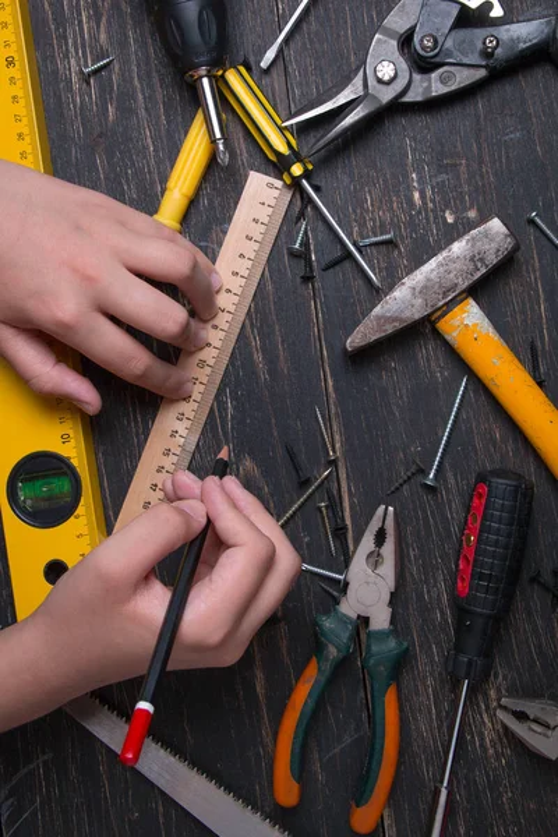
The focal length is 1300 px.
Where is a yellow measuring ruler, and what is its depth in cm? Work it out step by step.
Position in the image: (219, 342)
Endpoints: (119, 526), (278, 180)
Size in pixels = √((278 − 119)² + (526 − 180)²) = 381 px
Physical size ≈ 20.9 cm
Depth = focal length × physical size / size in pixels = 1300 × 20.9 / 381 = 71.3 cm
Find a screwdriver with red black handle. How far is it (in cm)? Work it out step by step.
Position in the image: (483, 594)
Endpoints: (435, 834), (508, 472)
Size in pixels = √((508 − 435)² + (834 − 472)²) = 369 px
Physical size ≈ 19.1 cm
Depth = focal length × physical size / size in pixels = 1300 × 19.1 / 369 = 67.3 cm
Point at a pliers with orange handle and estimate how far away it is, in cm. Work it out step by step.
Position in the image: (377, 664)
Endpoints: (352, 826), (382, 505)
Size in pixels = √((382 − 352)² + (826 − 505)²) = 322 px
Physical size ≈ 17.0 cm
Depth = focal length × physical size / size in pixels = 1300 × 17.0 / 322 = 68.6 cm
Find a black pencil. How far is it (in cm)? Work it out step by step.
Position in the image: (168, 636)
Endpoints: (129, 765), (226, 449)
Size in pixels = √((226 − 129)² + (765 − 449)²) = 331 px
Physical size ≈ 15.2 cm
Depth = focal length × physical size / size in pixels = 1300 × 15.2 / 331 = 59.7 cm
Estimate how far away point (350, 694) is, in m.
0.70
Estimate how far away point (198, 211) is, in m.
0.72
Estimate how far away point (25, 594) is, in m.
0.70
